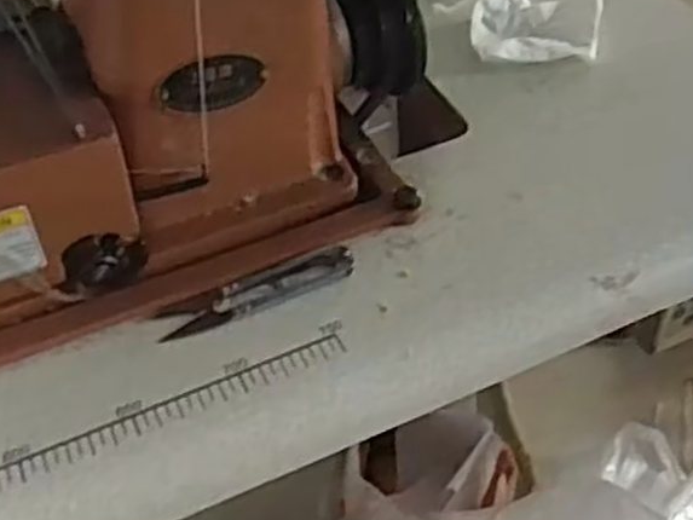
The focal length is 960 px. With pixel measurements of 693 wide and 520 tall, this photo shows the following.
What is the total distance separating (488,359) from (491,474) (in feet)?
1.781

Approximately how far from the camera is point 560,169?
1.755 ft

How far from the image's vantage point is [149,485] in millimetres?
425

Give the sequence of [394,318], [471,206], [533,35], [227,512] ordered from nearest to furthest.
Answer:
[394,318], [471,206], [533,35], [227,512]

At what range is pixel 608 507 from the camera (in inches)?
30.82

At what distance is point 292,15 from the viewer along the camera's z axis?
18.21 inches

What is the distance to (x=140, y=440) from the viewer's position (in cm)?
43.0

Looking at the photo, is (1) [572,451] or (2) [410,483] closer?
(2) [410,483]

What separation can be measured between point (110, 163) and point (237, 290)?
9.2 cm

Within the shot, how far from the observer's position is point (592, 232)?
0.505 metres

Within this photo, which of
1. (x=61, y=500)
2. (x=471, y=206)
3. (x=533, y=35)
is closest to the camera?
(x=61, y=500)

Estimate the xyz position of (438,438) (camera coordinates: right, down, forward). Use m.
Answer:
(0.096, 0.185, 1.003)

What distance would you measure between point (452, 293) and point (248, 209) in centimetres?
11.5

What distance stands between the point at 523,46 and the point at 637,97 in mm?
81

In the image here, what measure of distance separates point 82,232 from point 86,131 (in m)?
0.056

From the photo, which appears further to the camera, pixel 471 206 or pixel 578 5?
pixel 578 5

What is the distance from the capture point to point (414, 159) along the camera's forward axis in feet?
1.810

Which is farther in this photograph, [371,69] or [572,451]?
[572,451]

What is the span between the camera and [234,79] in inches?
18.24

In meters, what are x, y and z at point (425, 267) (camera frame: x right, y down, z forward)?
(0.041, 0.004, 0.497)

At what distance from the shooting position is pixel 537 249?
0.500 m

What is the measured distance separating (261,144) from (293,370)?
0.122m

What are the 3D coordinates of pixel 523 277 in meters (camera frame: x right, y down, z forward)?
(0.090, 0.009, 0.490)
